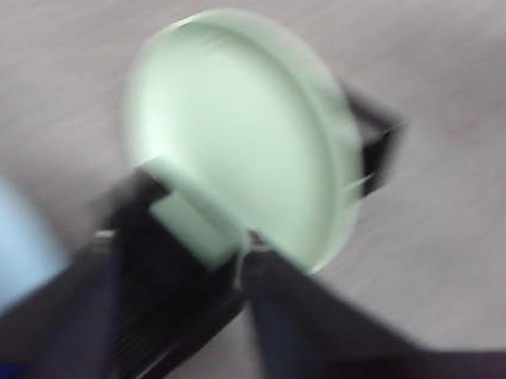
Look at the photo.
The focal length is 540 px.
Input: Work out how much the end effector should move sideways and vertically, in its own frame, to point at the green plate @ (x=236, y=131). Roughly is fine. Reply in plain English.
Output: Go 42 mm to the right and 66 mm down.
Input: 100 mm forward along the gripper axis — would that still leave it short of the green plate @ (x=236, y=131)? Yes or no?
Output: Yes.
